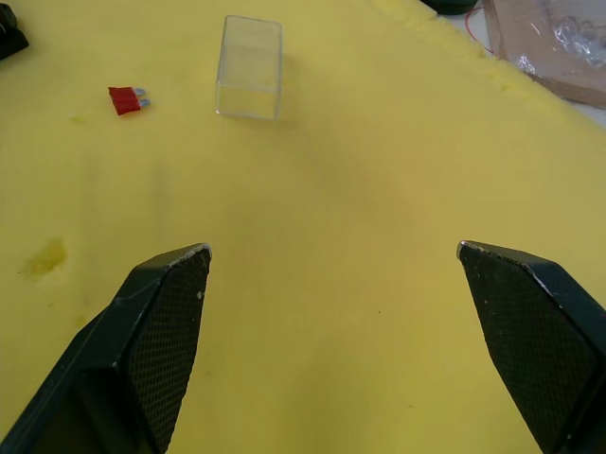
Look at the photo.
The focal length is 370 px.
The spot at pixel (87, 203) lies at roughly 0.177 metres from the camera.
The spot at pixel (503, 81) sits 0.303 metres from the camera.
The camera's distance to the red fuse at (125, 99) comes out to 0.206 metres.
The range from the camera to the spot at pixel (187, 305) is 0.084 metres.
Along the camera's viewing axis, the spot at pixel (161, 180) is 0.191 metres out.
